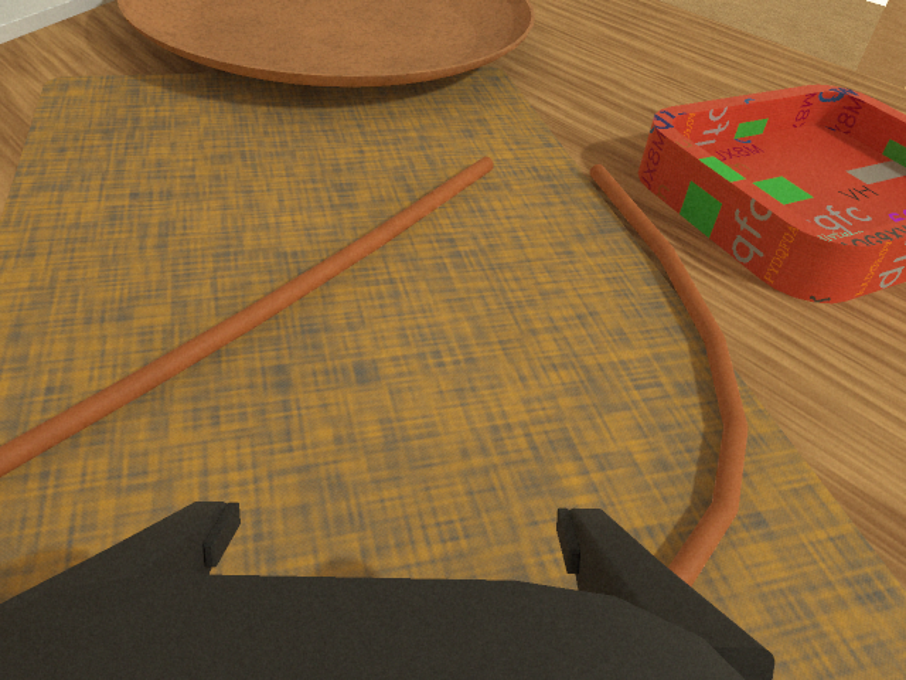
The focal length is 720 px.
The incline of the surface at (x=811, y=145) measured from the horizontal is 0°.
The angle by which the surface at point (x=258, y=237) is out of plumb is 90°.
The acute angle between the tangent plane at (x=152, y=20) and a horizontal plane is 25°.
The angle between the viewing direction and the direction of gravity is 48°.
